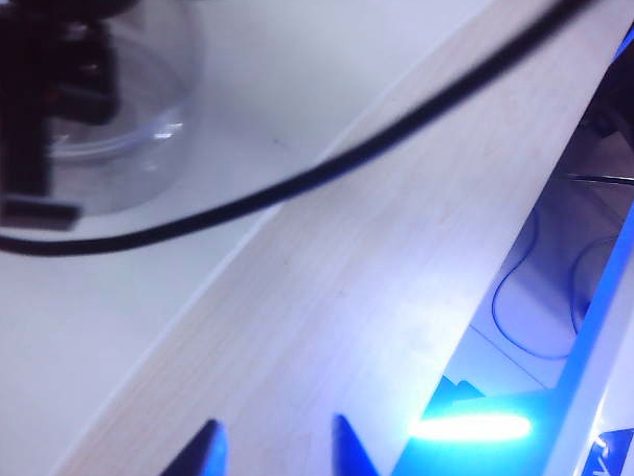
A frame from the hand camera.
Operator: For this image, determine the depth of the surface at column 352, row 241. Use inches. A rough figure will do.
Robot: Its depth is about 13 in.
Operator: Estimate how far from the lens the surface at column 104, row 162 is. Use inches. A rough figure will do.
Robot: About 9 in.
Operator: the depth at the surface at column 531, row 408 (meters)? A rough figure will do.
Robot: 0.56 m or so.
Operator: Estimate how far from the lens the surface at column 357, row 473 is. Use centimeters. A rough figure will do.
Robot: Roughly 8 cm from the viewpoint.
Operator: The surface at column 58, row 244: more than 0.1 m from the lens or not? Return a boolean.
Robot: True
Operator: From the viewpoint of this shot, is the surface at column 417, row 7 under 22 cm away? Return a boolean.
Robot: False
